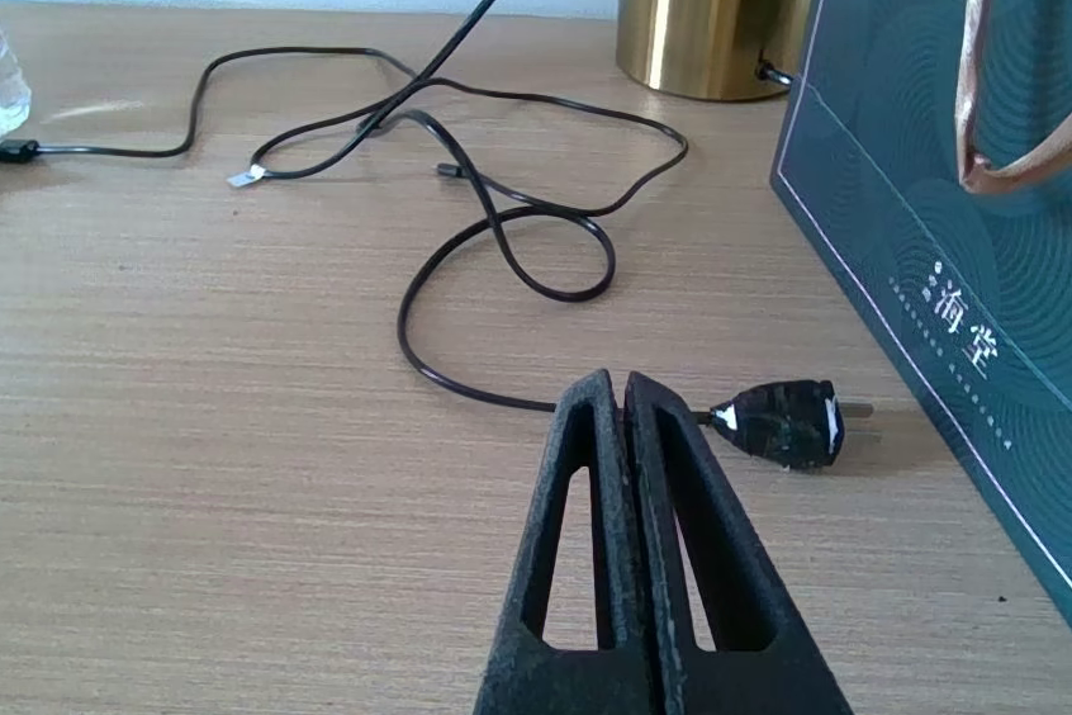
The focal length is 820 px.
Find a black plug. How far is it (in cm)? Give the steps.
Pixel: (782, 421)
Edges: (769, 383), (769, 460)
Span in pixels = 460 - 383 = 77 px
Physical span ≈ 2.8 cm
Distance = focal length * physical span / span in pixels = 820 * 2.8 / 77 = 29.8 cm
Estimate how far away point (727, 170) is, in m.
0.433
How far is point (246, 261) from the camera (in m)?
0.375
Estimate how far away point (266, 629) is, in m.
0.252
